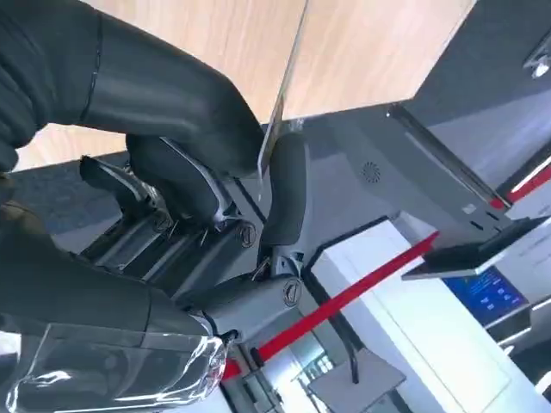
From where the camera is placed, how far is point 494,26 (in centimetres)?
218.4

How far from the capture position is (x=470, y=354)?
10.207 feet

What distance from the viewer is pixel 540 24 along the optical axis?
248.9cm

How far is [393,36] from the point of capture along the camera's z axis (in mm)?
495

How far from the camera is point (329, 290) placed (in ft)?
11.936

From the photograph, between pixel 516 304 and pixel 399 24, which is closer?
pixel 399 24

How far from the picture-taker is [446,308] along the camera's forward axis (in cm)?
331.3

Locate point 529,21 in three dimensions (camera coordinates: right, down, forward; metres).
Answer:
(1.615, -1.179, 2.369)

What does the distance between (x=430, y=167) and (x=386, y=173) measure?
16.0 cm

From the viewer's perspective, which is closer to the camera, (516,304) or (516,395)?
(516,395)

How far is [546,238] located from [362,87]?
6919 mm

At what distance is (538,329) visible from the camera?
5.673 m

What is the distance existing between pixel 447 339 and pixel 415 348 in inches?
12.94

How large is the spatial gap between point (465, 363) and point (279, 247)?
356.0 centimetres

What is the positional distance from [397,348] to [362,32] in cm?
302.8

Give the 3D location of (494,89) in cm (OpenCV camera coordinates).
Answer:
(172.6, -92.0, 293.9)

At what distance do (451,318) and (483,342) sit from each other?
1.039ft

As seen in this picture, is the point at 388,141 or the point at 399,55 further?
the point at 388,141

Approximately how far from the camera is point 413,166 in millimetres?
1405

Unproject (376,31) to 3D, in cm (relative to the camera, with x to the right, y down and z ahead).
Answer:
(12.6, -21.9, 46.7)

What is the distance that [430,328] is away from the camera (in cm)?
316.9

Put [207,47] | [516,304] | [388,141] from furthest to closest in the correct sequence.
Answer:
1. [516,304]
2. [388,141]
3. [207,47]

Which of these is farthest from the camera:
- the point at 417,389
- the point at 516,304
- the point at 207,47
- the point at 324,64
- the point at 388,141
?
the point at 516,304
